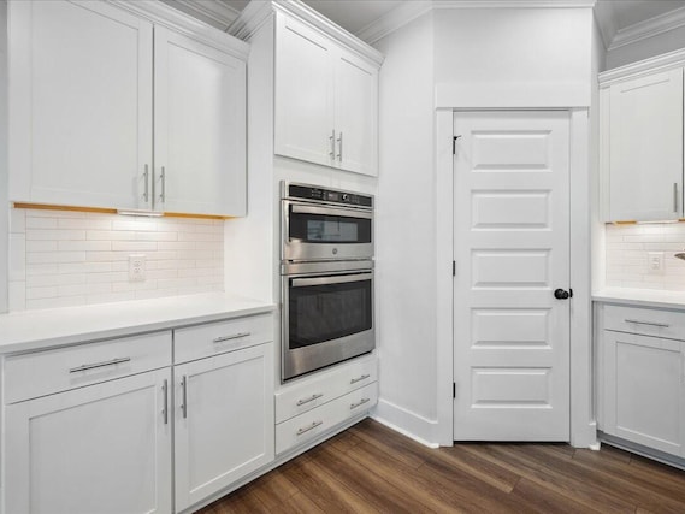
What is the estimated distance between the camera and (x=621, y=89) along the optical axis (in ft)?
7.77

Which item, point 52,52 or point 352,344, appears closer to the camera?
point 52,52

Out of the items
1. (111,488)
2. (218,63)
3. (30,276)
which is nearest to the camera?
(111,488)

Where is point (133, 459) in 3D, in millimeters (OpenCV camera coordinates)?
(-866, 835, 1466)

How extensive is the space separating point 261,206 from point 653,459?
2731mm

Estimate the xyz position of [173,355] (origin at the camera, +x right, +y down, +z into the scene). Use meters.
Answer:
(-0.75, 0.44, 1.58)

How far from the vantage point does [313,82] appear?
7.01 feet

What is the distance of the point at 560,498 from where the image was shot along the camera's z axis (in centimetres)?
178

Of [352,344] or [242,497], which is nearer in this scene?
[242,497]

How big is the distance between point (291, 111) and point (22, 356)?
1.65m

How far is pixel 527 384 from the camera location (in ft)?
7.42

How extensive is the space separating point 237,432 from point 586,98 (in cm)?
278

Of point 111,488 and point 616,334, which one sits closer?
point 111,488

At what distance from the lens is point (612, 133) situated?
2.41 meters

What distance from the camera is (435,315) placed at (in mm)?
2279

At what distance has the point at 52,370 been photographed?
1284 mm

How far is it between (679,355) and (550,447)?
0.89m

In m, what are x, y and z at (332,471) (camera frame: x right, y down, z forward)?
(-0.06, 1.21, 2.02)

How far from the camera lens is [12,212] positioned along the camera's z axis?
1688 mm

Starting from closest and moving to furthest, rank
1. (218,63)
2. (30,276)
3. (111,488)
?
1. (111,488)
2. (30,276)
3. (218,63)

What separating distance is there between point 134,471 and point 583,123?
2998 millimetres

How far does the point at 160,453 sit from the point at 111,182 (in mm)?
1259

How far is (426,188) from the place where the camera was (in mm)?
2302
